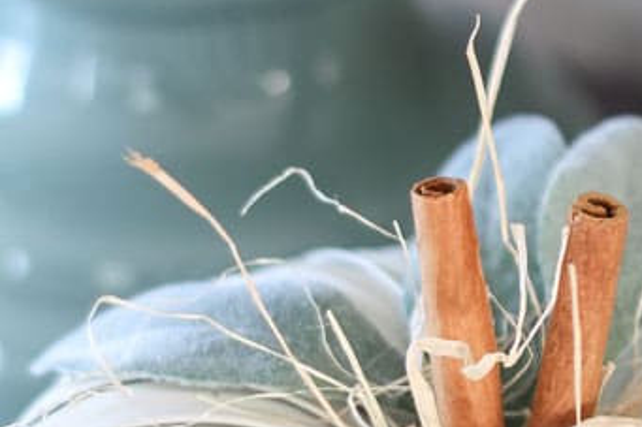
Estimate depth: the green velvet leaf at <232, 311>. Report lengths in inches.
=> 17.6
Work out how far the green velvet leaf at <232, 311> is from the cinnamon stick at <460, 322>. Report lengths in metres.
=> 0.040
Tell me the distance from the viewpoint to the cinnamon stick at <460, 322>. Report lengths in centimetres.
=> 42.6
